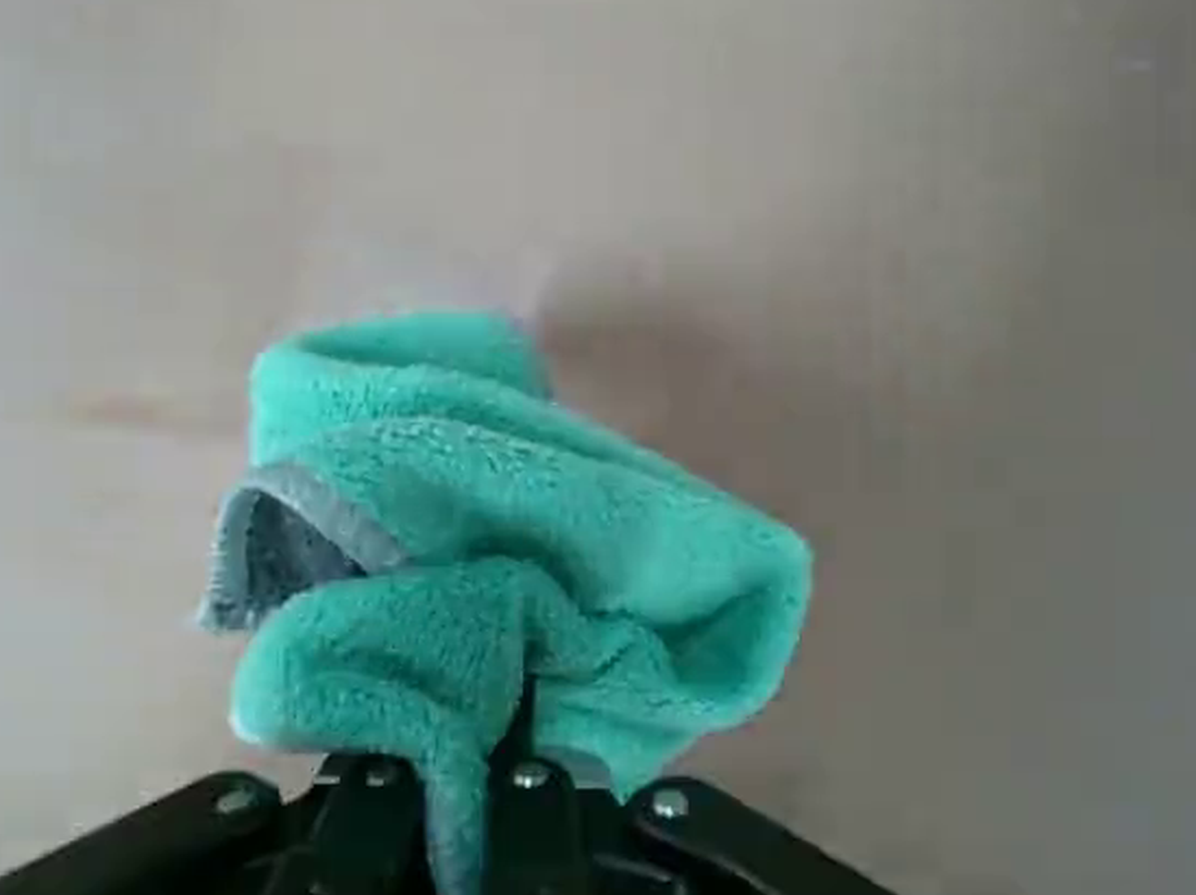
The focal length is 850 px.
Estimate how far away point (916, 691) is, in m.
0.255
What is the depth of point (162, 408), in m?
0.324
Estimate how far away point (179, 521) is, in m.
0.329
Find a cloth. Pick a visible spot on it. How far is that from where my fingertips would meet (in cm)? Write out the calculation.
Where the fingertips would meet: at (481, 708), depth ≈ 15.6 cm
Cloth: at (467, 536), depth ≈ 13.3 cm
Ahead = object depth − fingertip depth = 13.3 − 15.6 = -2.3 cm
Right of the fingertips ≈ -0.1 cm
Down from the fingertips ≈ -3.5 cm
Straight-line distance = √(ahead² + right² + down²) = √((-2.3)² + (-0.1)² + (-3.5)²) = 4.2 cm
